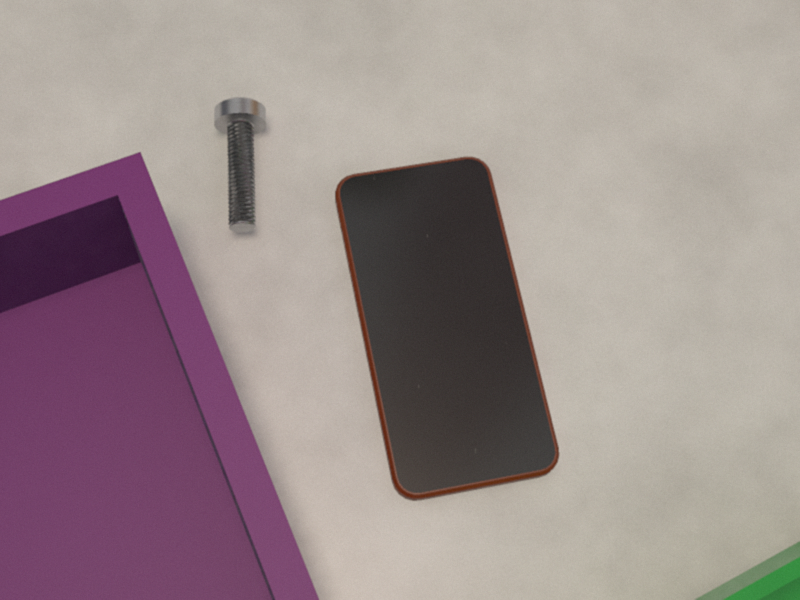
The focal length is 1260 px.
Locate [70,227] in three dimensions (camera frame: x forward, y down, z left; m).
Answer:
(0.479, -0.028, 0.125)

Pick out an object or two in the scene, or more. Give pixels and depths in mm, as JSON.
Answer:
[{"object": "phone", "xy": [444, 329], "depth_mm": 533}]

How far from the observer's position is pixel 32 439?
0.510 metres

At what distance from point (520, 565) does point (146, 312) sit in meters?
0.188

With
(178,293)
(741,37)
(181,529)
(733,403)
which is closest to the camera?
(178,293)

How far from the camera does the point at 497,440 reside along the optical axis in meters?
0.519

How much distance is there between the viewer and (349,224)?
0.545m

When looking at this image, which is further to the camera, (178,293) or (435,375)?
(435,375)

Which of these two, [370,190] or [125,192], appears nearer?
[125,192]

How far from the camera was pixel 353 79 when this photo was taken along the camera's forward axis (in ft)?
1.894

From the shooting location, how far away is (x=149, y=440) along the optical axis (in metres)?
0.514

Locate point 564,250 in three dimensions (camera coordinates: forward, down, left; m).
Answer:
(0.558, -0.022, -0.073)

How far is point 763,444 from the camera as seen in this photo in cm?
53.6

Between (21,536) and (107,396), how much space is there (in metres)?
0.065

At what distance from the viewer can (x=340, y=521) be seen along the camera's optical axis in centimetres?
51.2

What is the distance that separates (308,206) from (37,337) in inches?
5.05

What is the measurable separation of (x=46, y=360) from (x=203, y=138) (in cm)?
12.1

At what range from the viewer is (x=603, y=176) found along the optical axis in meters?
0.571
